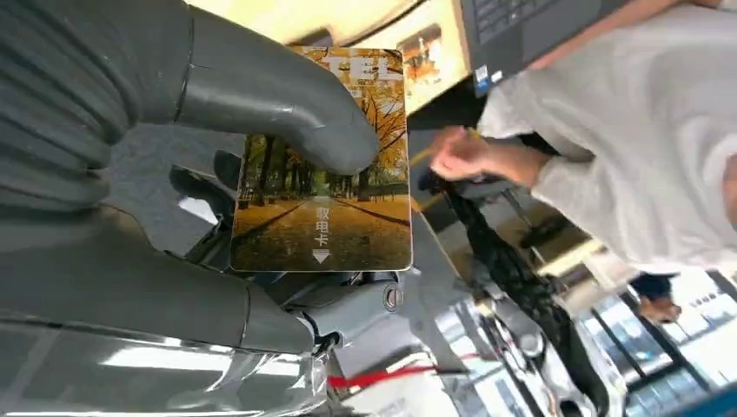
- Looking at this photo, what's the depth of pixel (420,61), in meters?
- About 0.475 m
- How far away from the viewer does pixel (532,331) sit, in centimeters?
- About 164.2 cm
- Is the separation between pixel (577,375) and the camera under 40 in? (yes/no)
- No
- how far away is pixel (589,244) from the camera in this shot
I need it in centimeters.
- About 241.1 cm
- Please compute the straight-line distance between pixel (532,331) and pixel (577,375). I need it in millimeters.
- About 254 mm
